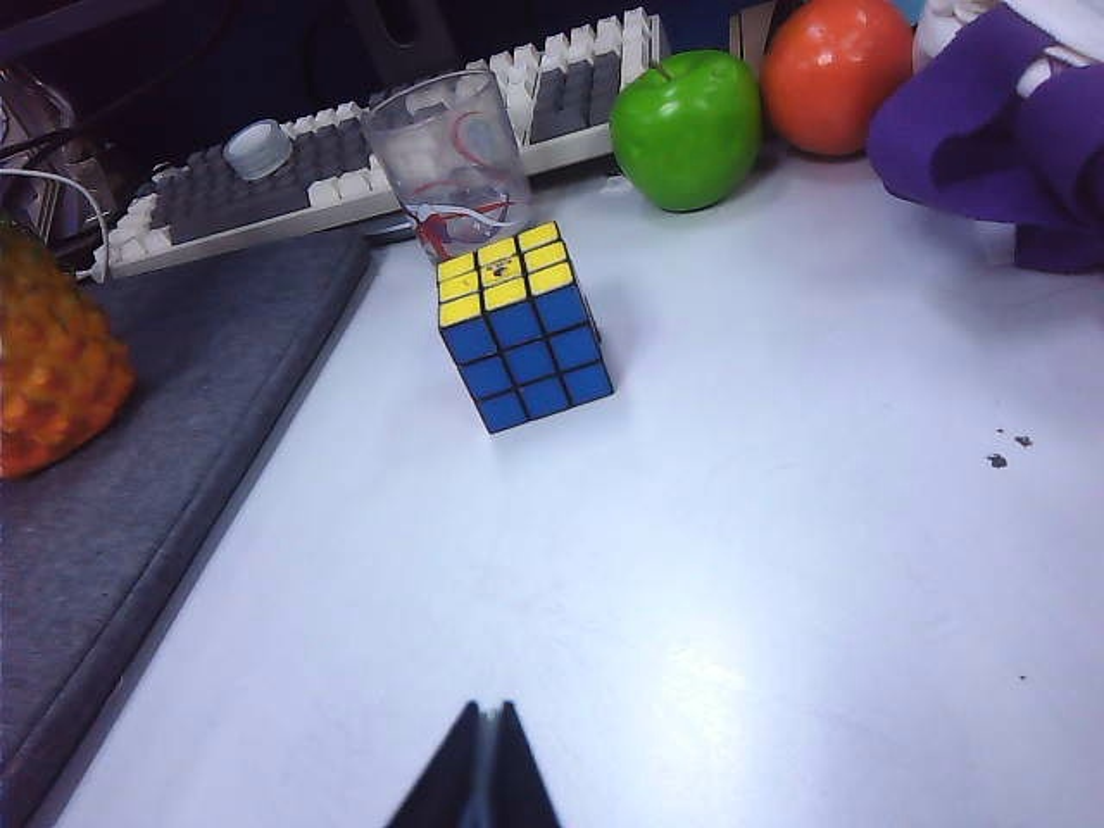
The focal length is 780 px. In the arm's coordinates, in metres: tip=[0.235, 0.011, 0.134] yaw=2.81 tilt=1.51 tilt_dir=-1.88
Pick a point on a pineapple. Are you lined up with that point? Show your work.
Pineapple: at (66, 375)
Going straight down, the gripper lands: below the picture
Error right in the picture ≈ -0.258 m
Error up in the picture ≈ 0.256 m
Picture right, in the arm's axes = (cos(yaw), sin(yaw)) = (cos(2.81), sin(2.81)) = (-0.946, 0.326)
Picture up, in the arm's axes = (-sin(yaw), cos(yaw)) = (-0.326, -0.946)
Move = error right * picture right + error up * picture up = -0.258 * (-0.946, 0.326) + 0.256 * (-0.326, -0.946) = (0.161, -0.326) m
Goal = tip + move = (0.235, 0.011) + (0.161, -0.326) = (0.396, -0.315) m
Length of the move = sqrt(0.161^2 + (-0.326)^2) = 0.364 m
Lined up (within 0.02 m)? 0.364 >= 0.02, so no
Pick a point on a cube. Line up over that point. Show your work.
Cube: at (514, 323)
Going straight down, the gripper lands: below the picture
Error right in the picture ≈ -0.033 m
Error up in the picture ≈ 0.214 m
Picture right, in the arm's axes = (cos(yaw), sin(yaw)) = (cos(2.81), sin(2.81)) = (-0.946, 0.326)
Picture up, in the arm's axes = (-sin(yaw), cos(yaw)) = (-0.326, -0.946)
Move = error right * picture right + error up * picture up = -0.033 * (-0.946, 0.326) + 0.214 * (-0.326, -0.946) = (-0.039, -0.213) m
Goal = tip + move = (0.235, 0.011) + (-0.039, -0.213) = (0.196, -0.202) m
Length of the move = sqrt((-0.039)^2 + (-0.213)^2) = 0.217 m
Lined up already (within 0.02 m)? 0.217 >= 0.02, so no
